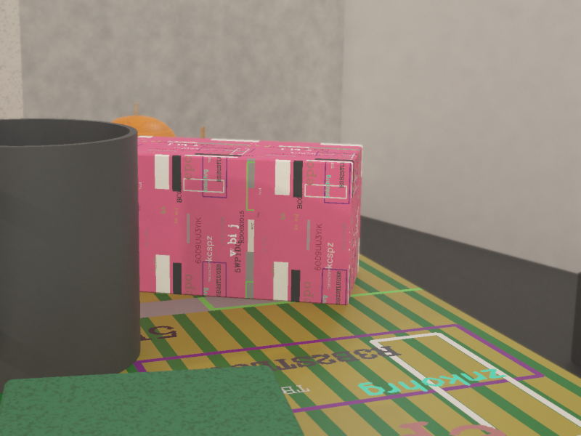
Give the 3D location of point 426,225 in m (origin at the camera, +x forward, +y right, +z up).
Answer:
(4.210, 0.587, -0.033)

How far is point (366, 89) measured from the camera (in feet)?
14.457

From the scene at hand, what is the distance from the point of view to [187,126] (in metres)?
4.051

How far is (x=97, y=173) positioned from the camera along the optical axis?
37.7 cm

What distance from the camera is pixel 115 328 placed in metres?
0.397

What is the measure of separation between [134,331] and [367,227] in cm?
391.1

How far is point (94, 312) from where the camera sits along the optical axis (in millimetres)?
387

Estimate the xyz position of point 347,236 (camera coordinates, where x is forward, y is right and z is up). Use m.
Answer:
(0.490, 0.029, -0.009)

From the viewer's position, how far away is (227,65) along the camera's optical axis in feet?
13.509

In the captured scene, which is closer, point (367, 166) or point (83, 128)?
point (83, 128)

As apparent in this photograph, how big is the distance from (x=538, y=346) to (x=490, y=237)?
3.722ft

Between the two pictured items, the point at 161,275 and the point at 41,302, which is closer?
the point at 41,302

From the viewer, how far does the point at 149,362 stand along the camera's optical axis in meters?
0.415

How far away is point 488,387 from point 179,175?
0.193 metres

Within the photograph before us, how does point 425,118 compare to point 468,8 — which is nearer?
point 468,8

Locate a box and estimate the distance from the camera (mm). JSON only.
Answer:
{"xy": [249, 219], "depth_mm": 496}

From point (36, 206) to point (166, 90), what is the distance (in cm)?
365.0

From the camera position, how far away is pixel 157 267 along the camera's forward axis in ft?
1.671
